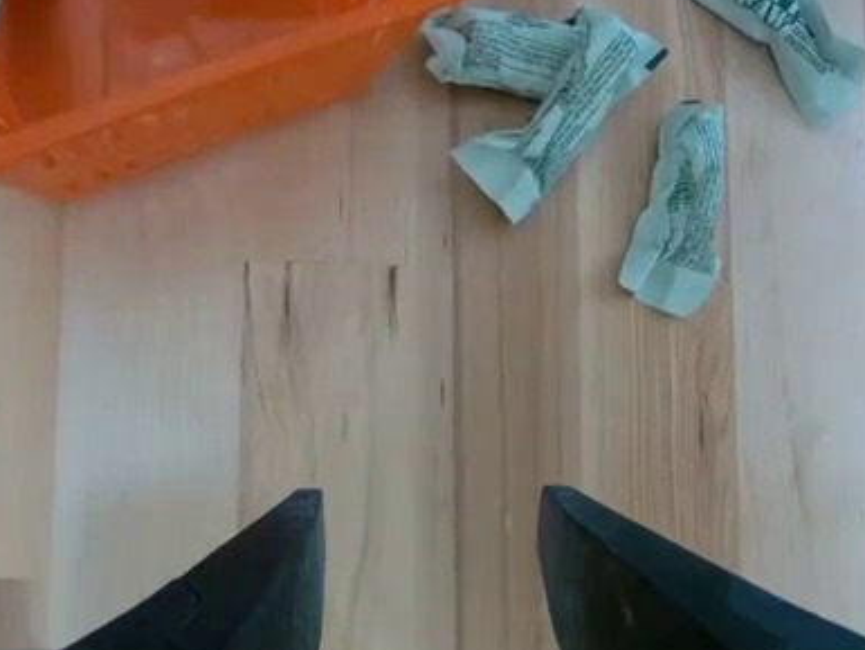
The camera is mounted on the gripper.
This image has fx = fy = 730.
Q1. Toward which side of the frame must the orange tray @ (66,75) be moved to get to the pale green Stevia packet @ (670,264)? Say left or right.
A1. right

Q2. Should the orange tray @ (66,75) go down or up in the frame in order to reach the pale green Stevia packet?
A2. down

